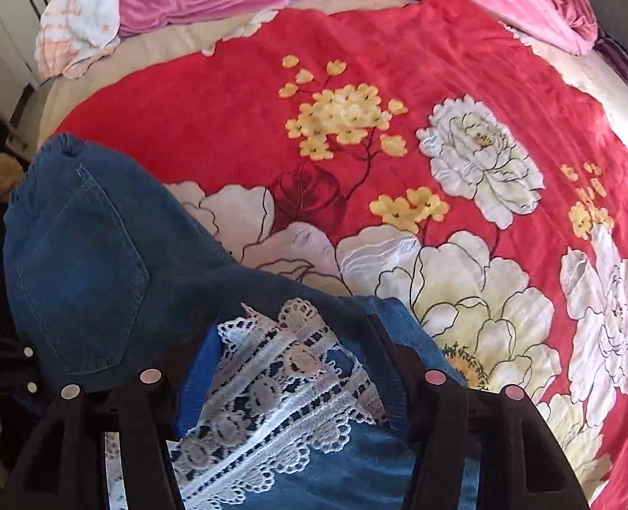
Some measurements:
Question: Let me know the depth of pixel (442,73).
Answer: Its depth is about 21.8 cm.

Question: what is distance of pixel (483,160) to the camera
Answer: Estimated at 17.9 cm.

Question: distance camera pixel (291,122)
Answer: Depth: 20.1 cm.

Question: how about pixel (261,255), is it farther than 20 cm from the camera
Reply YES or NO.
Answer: NO

